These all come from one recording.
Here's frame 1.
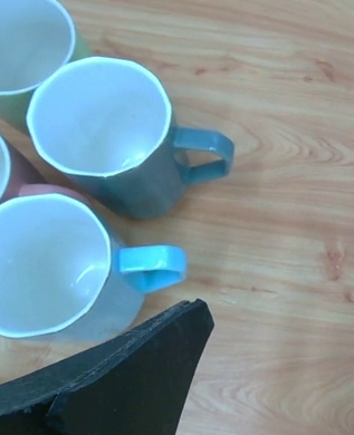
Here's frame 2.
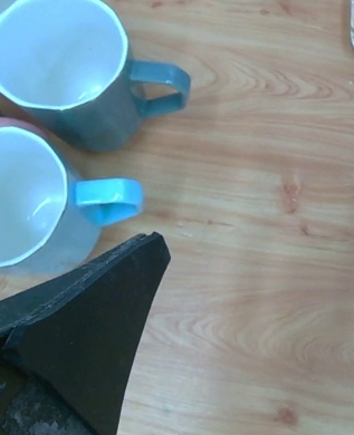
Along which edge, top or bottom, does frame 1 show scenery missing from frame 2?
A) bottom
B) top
B
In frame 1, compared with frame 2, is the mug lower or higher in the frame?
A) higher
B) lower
B
